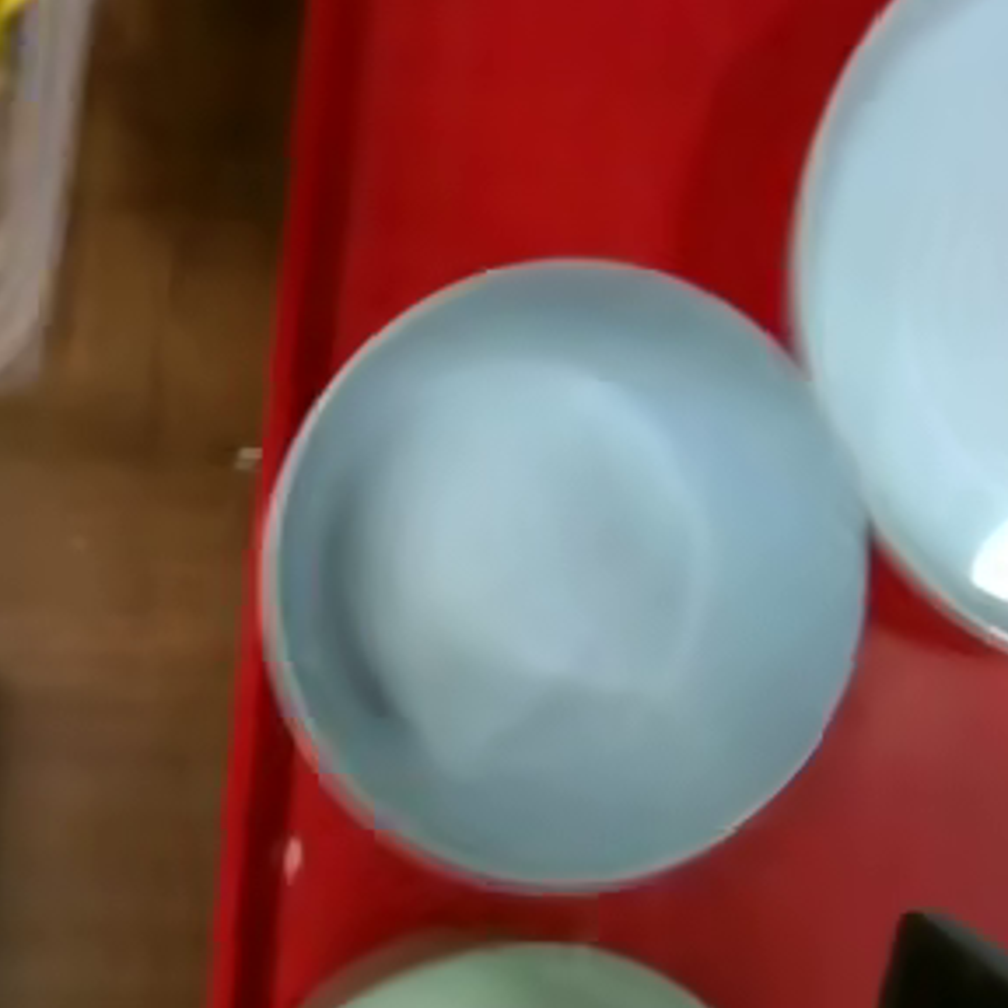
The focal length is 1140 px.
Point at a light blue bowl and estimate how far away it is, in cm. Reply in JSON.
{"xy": [558, 572], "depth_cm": 26.4}
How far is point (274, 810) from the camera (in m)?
0.252
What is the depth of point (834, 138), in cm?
25.9
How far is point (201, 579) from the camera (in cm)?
25.5
